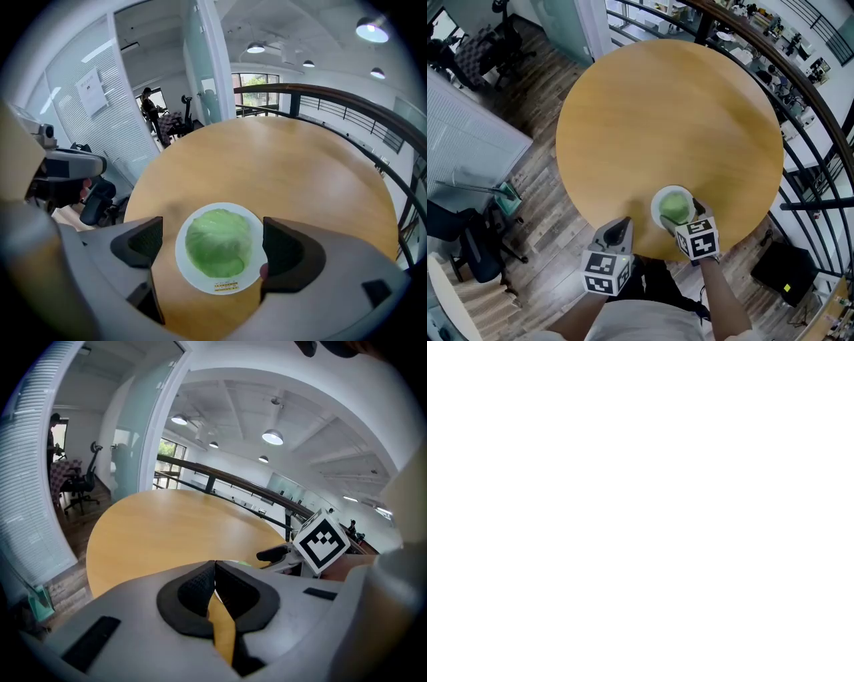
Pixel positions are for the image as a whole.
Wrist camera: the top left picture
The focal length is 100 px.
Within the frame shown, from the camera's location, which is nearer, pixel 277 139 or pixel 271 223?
pixel 271 223

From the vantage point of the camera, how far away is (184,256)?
0.13 metres

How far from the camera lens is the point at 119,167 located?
103.0cm

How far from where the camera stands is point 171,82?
2.76 metres

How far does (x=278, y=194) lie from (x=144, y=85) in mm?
4632

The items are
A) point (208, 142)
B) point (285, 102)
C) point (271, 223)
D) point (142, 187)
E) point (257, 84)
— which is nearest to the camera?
point (271, 223)

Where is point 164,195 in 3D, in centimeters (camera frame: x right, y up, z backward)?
(-13.2, -7.2, -25.5)

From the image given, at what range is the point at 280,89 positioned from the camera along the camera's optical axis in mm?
549

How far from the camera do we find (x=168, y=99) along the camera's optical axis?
10.283 ft

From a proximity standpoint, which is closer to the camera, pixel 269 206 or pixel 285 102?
pixel 269 206

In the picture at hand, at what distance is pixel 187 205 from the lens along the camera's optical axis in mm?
217

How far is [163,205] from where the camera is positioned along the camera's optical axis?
22.9 cm

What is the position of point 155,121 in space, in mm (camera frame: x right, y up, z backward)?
(-1506, 1240, -2287)

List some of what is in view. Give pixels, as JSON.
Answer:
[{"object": "green cabbage", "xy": [218, 242]}, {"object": "small white dish", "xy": [188, 272]}]

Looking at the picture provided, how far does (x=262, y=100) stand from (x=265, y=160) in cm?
605.2

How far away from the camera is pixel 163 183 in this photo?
0.29 meters

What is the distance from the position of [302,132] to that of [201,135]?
0.52 metres

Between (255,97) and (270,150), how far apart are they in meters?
5.74
